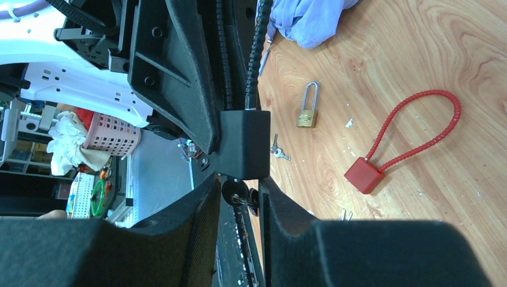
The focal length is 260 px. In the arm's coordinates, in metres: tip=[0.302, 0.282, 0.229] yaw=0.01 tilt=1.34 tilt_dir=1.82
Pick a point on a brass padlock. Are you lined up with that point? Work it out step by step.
Brass padlock: at (307, 118)
Spot straight below the gripper: (384, 208)
Gap right in the image ≈ -0.082 m
Gap up in the image ≈ 0.138 m
Image right, in the arm's axes = (cos(yaw), sin(yaw)) = (cos(0.01), sin(0.01)) = (1.000, 0.010)
Image up, in the arm's axes = (-sin(yaw), cos(yaw)) = (-0.010, 1.000)
Move = gap right × image right + gap up × image up = -0.082 × (1.000, 0.010) + 0.138 × (-0.010, 1.000) = (-0.083, 0.137) m
New position = tip + move = (0.302, 0.282) + (-0.083, 0.137) = (0.219, 0.419) m
Distance to move = √((-0.083)² + 0.137²) = 0.160 m
Lined up (within 0.02 m)? 0.160 ≥ 0.02, so no
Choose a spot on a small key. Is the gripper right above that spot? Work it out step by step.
Small key: at (278, 153)
Spot straight below the gripper: (384, 208)
Gap right in the image ≈ -0.150 m
Gap up in the image ≈ 0.102 m
Image right, in the arm's axes = (cos(yaw), sin(yaw)) = (cos(0.01), sin(0.01)) = (1.000, 0.010)
Image up, in the arm's axes = (-sin(yaw), cos(yaw)) = (-0.010, 1.000)
Move = gap right × image right + gap up × image up = -0.150 × (1.000, 0.010) + 0.102 × (-0.010, 1.000) = (-0.151, 0.100) m
New position = tip + move = (0.302, 0.282) + (-0.151, 0.100) = (0.151, 0.382) m
Distance to move = √((-0.151)² + 0.100²) = 0.181 m
Lined up (within 0.02 m)? 0.181 ≥ 0.02, so no
